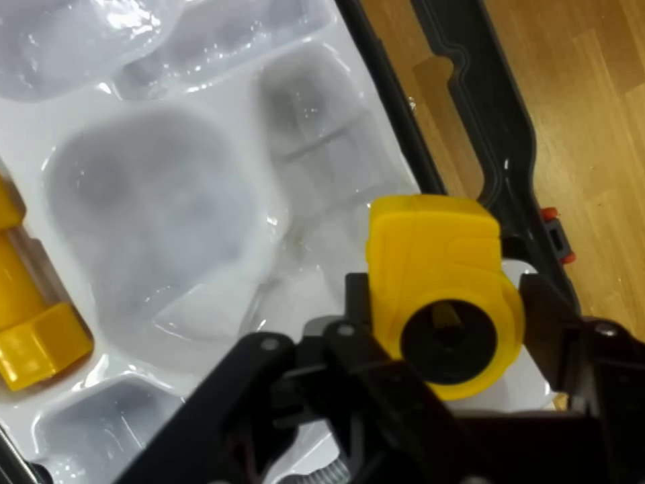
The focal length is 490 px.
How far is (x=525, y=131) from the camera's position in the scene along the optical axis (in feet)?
0.61

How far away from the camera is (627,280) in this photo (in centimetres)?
37.0

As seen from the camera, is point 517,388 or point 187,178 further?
point 517,388

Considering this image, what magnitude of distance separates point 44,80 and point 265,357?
12.5cm

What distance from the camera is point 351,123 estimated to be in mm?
187

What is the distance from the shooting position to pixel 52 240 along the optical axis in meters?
0.16

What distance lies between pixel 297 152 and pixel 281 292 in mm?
59

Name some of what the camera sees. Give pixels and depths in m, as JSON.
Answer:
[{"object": "handle", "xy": [505, 128], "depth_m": 0.186}]

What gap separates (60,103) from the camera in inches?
6.39

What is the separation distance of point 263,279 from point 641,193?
1.055 feet

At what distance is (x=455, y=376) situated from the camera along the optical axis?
0.15m

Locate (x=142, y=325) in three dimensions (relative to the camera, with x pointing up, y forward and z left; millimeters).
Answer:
(-31, 185, 66)

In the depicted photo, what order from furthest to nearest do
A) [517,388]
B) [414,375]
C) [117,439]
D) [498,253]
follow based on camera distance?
[517,388], [117,439], [498,253], [414,375]

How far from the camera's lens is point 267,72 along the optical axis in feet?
0.56

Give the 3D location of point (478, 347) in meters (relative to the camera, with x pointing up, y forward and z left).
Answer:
(-0.034, 0.155, -0.050)

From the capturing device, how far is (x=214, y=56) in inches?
6.94

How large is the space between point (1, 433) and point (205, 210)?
0.10 meters

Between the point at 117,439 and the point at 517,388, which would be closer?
the point at 117,439
